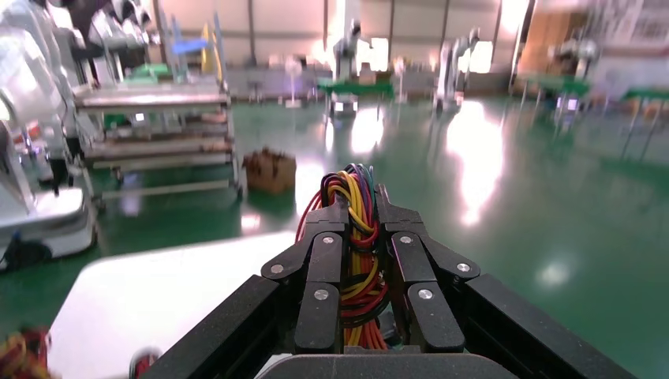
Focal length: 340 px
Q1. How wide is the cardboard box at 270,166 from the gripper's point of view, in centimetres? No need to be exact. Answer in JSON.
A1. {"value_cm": 44}

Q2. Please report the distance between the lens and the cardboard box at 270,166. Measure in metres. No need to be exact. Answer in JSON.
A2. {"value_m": 2.92}

